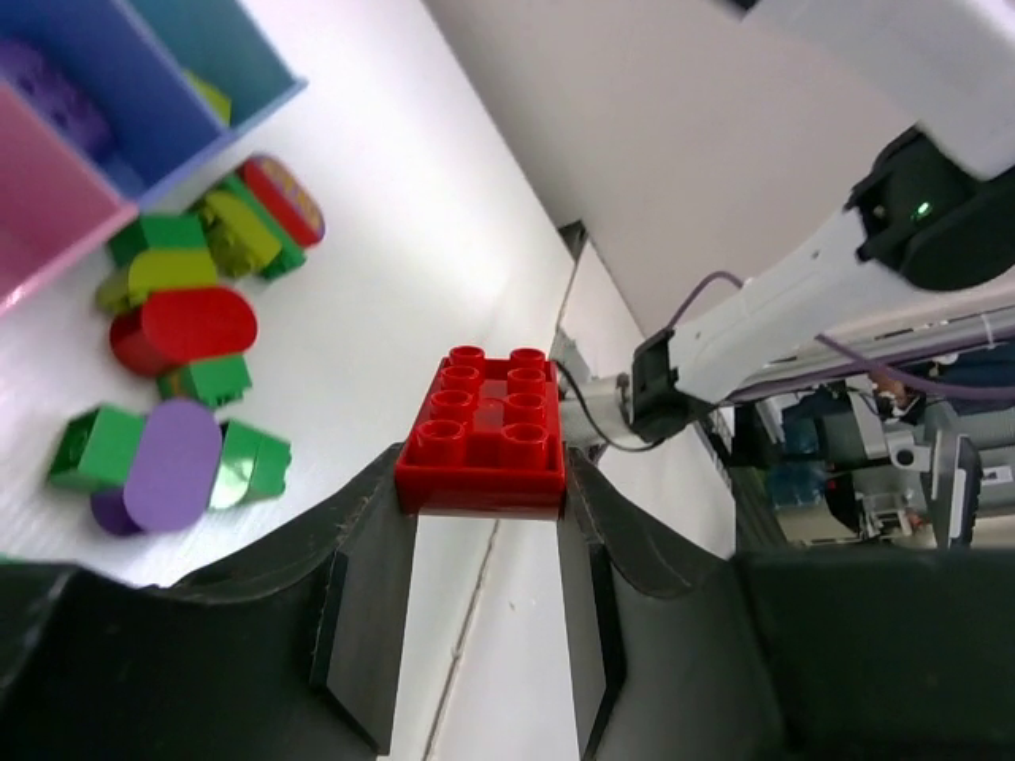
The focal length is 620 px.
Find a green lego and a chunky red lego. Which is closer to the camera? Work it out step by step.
Green lego: pixel (97, 451), depth ≈ 25.8 cm
Chunky red lego: pixel (484, 447), depth ≈ 13.4 cm
Comparison: 13.4 < 25.8
Closer to the camera: chunky red lego
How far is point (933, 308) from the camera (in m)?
0.727
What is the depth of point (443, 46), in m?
0.660
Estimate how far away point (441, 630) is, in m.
0.442
